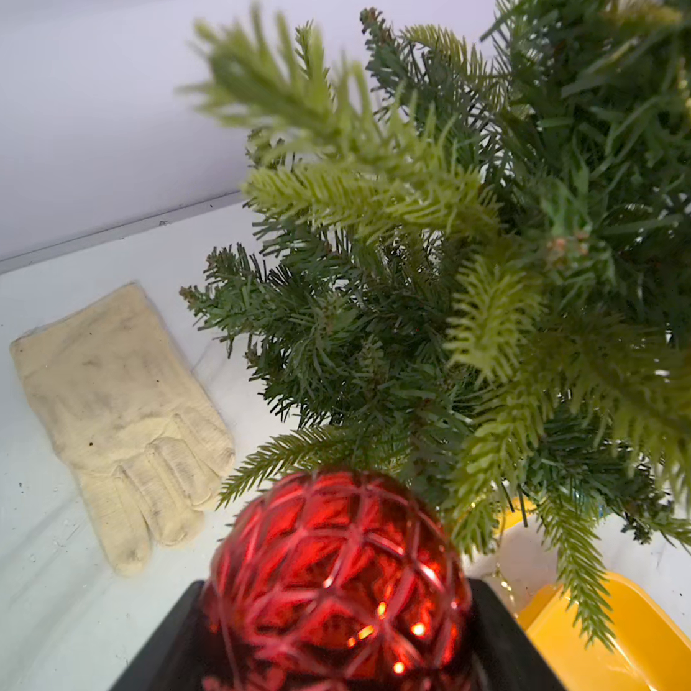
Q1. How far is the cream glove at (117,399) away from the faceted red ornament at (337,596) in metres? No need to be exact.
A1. 0.40

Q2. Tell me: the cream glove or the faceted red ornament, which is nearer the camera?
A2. faceted red ornament

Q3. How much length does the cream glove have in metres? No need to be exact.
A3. 0.25

